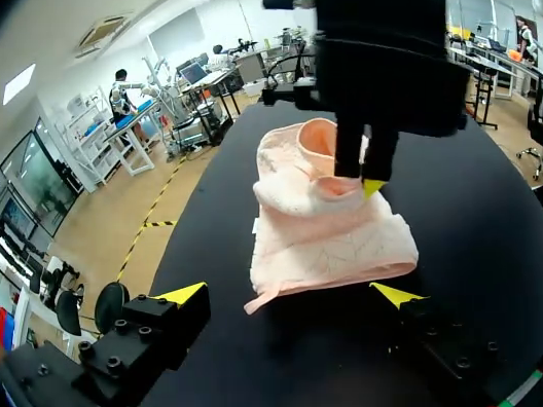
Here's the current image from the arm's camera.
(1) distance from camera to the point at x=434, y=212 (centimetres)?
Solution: Approx. 23.9 cm.
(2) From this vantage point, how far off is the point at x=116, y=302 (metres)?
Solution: Approx. 0.779 m.
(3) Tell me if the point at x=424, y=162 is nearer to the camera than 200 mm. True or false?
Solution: False.
